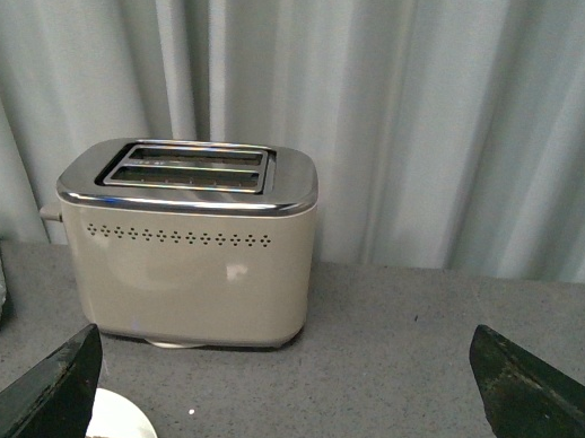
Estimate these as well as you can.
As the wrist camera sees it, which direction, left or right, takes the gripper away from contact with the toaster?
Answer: Right
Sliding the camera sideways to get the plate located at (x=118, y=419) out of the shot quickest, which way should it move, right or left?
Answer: Right
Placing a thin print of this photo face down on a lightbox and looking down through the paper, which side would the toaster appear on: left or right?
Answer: Right
